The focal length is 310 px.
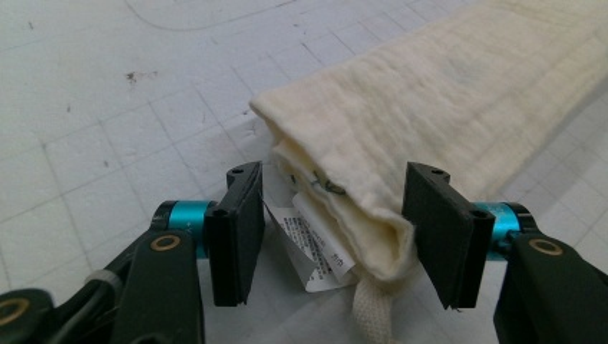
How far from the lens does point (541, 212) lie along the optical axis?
0.126 metres

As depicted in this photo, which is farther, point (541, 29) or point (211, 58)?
point (541, 29)

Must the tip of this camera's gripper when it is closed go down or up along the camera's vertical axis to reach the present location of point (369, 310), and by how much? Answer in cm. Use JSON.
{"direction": "down", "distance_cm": 3.2}

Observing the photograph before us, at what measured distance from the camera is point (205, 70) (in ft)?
0.470

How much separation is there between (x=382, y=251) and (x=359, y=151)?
3.1 cm

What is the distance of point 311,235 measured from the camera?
9.4 cm

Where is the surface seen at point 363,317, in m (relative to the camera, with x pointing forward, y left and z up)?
(0.088, -0.017, -0.041)

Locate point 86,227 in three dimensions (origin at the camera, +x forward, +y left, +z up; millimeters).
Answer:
(103, 72, -18)

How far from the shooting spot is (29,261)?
95mm

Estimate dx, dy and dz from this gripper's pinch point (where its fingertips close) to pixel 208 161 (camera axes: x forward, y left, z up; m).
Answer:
(0.006, 0.046, 0.012)

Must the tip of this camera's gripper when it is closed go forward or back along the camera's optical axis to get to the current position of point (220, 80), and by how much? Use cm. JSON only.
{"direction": "forward", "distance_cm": 2.7}

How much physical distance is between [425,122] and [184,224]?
0.272 feet

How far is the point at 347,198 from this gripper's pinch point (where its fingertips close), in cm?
2.2

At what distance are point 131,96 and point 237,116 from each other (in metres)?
0.046

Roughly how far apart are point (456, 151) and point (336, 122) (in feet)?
0.150

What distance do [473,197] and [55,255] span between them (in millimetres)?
138

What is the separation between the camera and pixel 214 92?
137 millimetres

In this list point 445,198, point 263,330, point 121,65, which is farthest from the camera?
point 121,65

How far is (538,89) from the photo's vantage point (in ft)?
0.518

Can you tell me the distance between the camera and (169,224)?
0.074 m

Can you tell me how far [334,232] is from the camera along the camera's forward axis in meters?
0.091

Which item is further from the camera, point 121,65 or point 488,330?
point 121,65

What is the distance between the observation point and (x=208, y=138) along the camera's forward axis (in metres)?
0.125

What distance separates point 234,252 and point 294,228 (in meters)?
0.029

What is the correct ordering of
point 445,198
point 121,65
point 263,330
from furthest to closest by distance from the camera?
point 121,65
point 263,330
point 445,198

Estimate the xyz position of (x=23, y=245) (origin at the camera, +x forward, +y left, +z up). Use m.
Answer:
(0.097, 0.088, -0.023)
